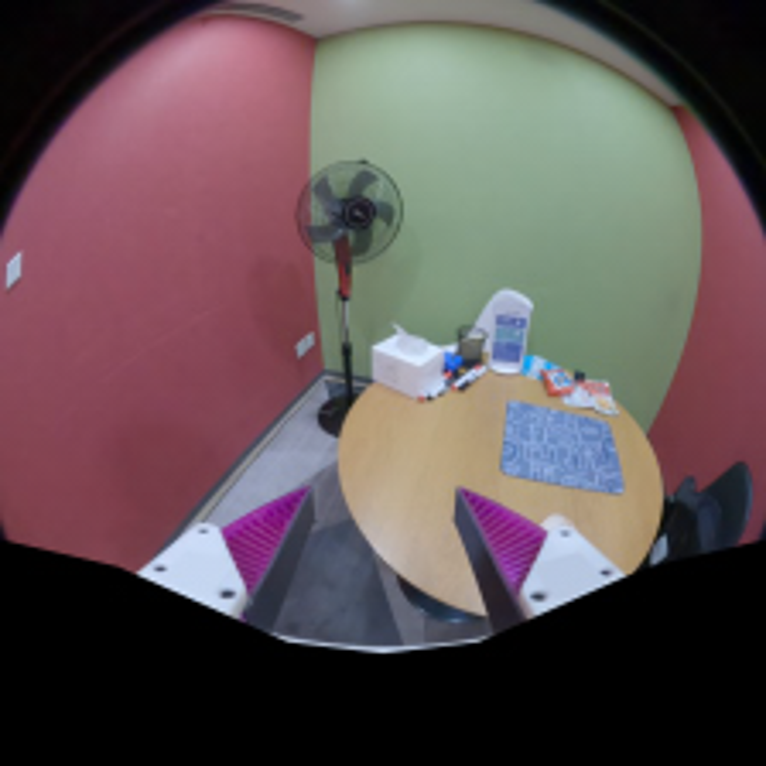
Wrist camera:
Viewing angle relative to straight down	57 deg
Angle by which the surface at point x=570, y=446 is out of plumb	89 deg
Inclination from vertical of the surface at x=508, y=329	6 deg
